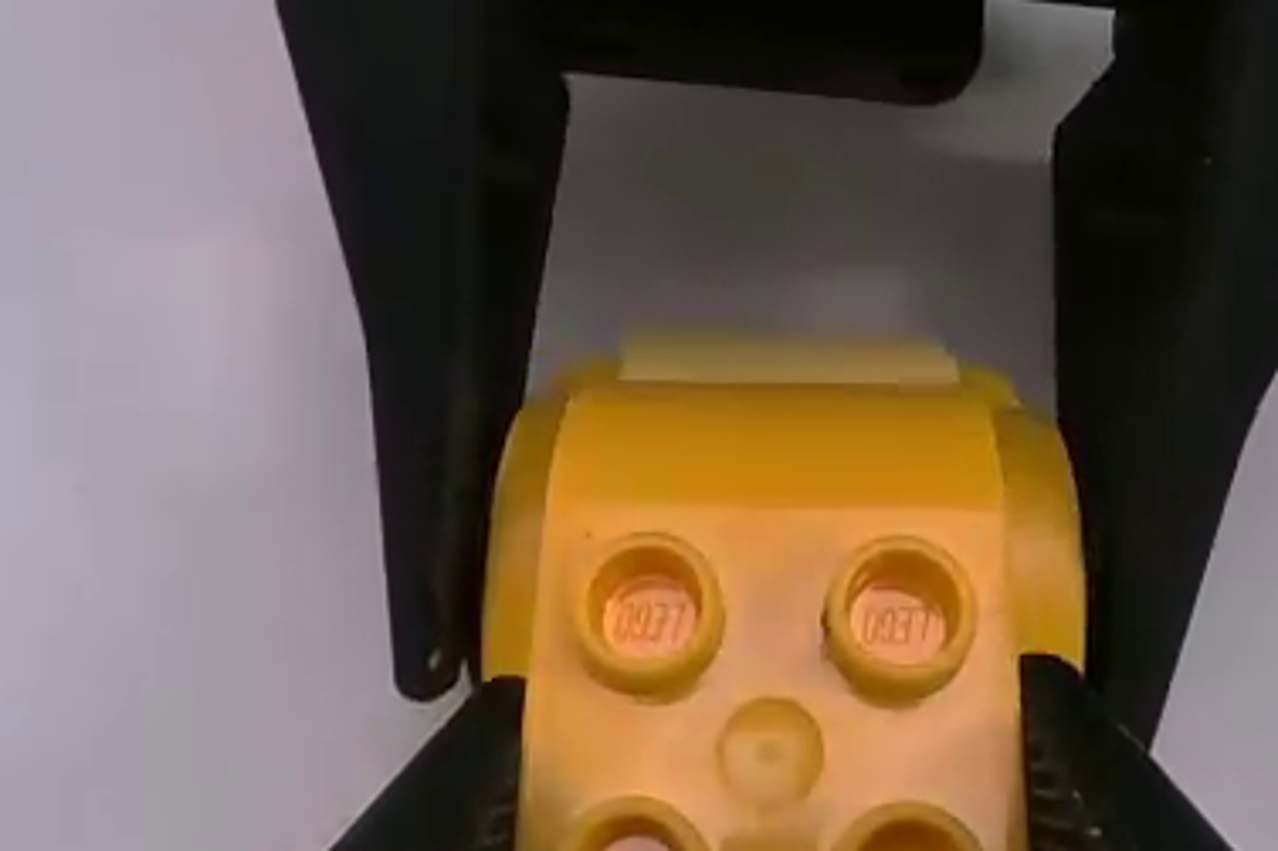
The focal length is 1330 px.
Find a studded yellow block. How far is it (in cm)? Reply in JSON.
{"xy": [777, 567], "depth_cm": 8.9}
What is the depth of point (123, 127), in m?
0.186
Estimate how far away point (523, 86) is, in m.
0.129
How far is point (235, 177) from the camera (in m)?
0.182
